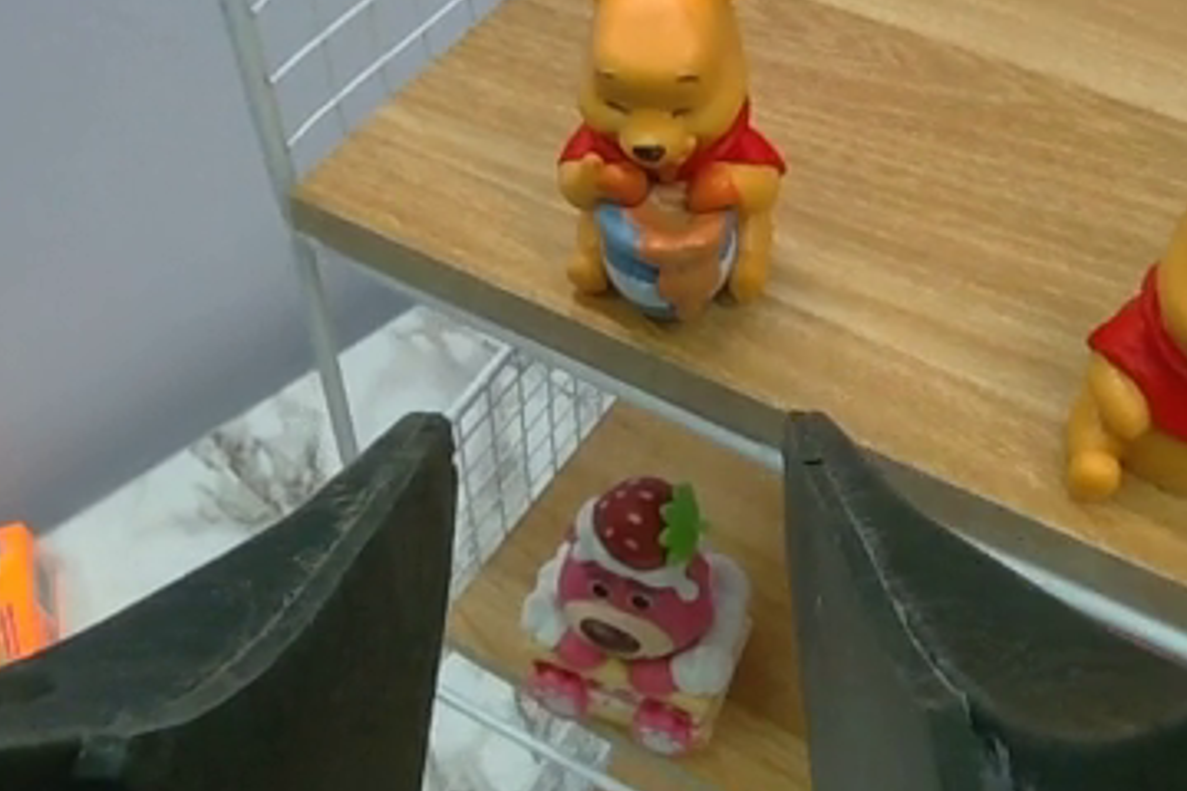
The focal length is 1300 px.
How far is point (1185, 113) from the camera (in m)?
0.231
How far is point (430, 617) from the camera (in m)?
0.126
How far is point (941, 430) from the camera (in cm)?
18.1
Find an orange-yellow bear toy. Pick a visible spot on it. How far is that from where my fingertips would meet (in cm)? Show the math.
Where the fingertips would meet: pixel (615, 442), depth ~ 14.9 cm
Orange-yellow bear toy: pixel (670, 173), depth ~ 17.6 cm
Ahead = object depth - fingertip depth = 17.6 - 14.9 = 2.7 cm
Right of the fingertips ~ 0.6 cm
Down from the fingertips ~ -3.3 cm
Distance = sqrt(ahead**2 + right**2 + down**2) = sqrt(2.7**2 + 0.6**2 + (-3.3)**2) = 4.3 cm
